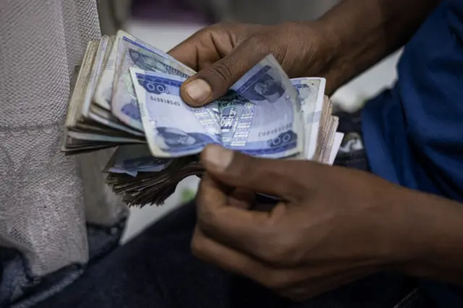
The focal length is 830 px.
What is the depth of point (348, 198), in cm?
62.5
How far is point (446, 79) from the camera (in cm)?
75.6
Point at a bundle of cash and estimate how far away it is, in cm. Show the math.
Position in the image: (179, 129)
Edge pixels: (68, 113), (337, 122)
Apparent size = √((337 - 68)² + (122 - 113)²) = 269 px
Real size ≈ 22.5 cm
Distance = focal length · real size / apparent size = 830 · 22.5 / 269 = 69.4 cm
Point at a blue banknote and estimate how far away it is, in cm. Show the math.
Position in the image: (224, 118)
Edge pixels: (140, 112), (301, 116)
Apparent size = √((301 - 140)² + (116 - 112)²) = 161 px
Real size ≈ 13.5 cm
Distance = focal length · real size / apparent size = 830 · 13.5 / 161 = 69.6 cm
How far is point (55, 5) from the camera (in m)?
0.694
